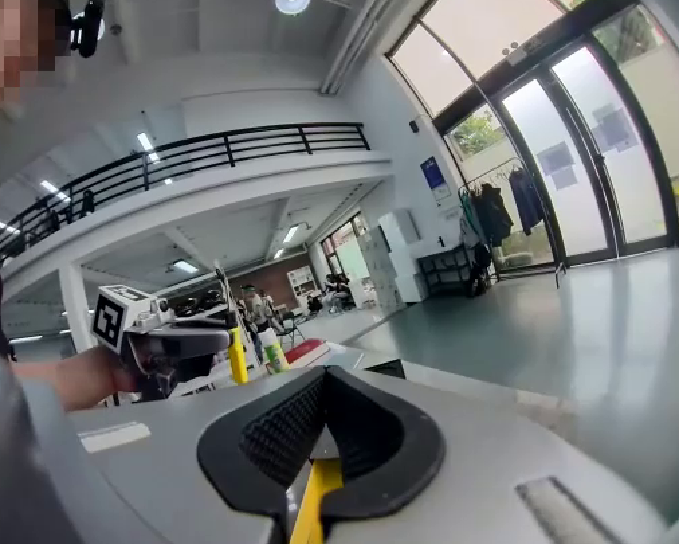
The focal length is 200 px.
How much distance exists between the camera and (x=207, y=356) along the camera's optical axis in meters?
0.24

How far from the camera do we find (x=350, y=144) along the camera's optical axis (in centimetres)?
355.2

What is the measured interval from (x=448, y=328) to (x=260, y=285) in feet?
15.05

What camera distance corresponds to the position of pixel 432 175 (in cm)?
291.4

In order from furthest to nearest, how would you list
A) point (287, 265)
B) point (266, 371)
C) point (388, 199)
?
point (287, 265), point (388, 199), point (266, 371)

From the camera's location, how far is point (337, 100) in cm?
370.6

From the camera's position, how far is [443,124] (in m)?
2.59

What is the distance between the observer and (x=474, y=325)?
197.6 centimetres

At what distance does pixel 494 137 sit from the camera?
2.11 m

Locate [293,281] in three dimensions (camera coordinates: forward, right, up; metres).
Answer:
(5.582, -1.296, -0.266)

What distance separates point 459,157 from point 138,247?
5540 millimetres

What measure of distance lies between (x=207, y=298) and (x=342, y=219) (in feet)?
12.59

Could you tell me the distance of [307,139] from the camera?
3.18 m

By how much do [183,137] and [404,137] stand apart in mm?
4815

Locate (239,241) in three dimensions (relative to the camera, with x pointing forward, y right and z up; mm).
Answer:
(4506, -2399, 740)

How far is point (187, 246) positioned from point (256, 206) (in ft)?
5.07

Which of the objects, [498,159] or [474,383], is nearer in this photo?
[474,383]

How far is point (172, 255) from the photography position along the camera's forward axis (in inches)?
138.28

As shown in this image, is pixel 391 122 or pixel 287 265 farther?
pixel 287 265

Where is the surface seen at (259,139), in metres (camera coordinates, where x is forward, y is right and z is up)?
(2.814, -1.292, 2.188)

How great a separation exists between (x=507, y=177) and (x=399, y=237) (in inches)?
76.18

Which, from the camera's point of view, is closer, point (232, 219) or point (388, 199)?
point (232, 219)

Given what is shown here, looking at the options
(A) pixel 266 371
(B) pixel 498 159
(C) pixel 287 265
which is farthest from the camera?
(C) pixel 287 265
